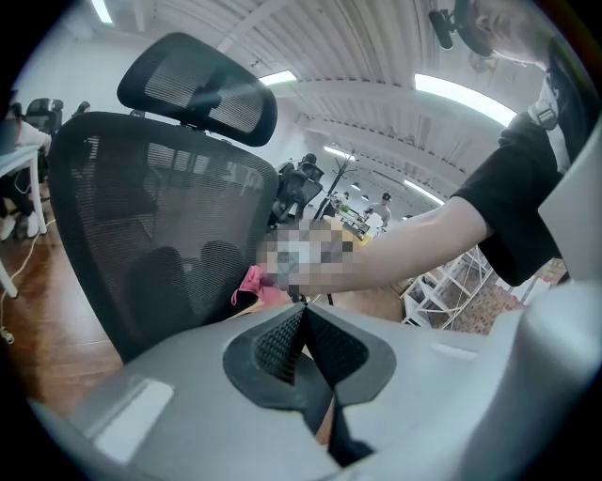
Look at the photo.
**Question:** Tell me the distance from the viewpoint to point (283, 192). (Unit: cm) Leave out the unit.
**Answer:** 176.7

**Question:** For point (431, 206) and point (175, 204), whose distance to the camera is larger?
**Answer:** point (431, 206)

**Question:** i need the depth for point (297, 149)
(Unit: cm) Leave out the unit.
**Answer:** 430.2

**Question:** How far is point (229, 128) located from point (283, 192) (cm)? Leave out the unit.
**Answer:** 153.4

**Question:** Point (190, 235) from point (297, 149), distance (cm)? Leave out the unit.
**Answer:** 499.0

**Question:** In three-dimensional space, how far apart are point (431, 206) and point (185, 243) (cm)? Leave out the unit.
**Answer:** 529.6

